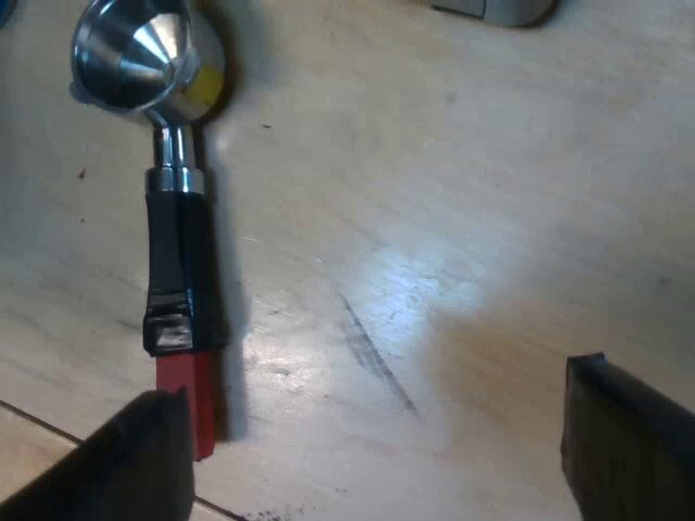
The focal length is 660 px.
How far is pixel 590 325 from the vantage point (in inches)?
10.75

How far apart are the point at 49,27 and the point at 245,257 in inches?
6.09

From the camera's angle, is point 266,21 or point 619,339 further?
point 266,21

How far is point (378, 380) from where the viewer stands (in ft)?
0.962

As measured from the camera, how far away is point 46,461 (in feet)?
1.090

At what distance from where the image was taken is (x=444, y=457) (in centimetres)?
28.6

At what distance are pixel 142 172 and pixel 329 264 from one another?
10.3 cm

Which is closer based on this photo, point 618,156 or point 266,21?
point 618,156

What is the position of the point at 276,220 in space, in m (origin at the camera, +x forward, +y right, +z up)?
(0.304, -0.037, 0.024)

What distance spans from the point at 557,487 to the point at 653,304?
85mm

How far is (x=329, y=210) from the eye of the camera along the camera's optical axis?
0.980 ft

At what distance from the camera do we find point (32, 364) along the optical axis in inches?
13.15

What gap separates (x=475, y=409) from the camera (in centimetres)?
28.3

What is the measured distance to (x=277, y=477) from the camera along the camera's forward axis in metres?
0.304

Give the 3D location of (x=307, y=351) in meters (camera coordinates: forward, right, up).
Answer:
(0.301, -0.022, -0.036)

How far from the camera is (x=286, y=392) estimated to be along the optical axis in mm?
303

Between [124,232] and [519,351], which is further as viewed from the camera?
[124,232]

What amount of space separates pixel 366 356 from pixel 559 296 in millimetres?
86

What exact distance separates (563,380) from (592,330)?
2.4 centimetres

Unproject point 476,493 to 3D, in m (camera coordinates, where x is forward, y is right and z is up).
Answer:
(0.283, 0.050, -0.094)

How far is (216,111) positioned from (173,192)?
0.151 feet
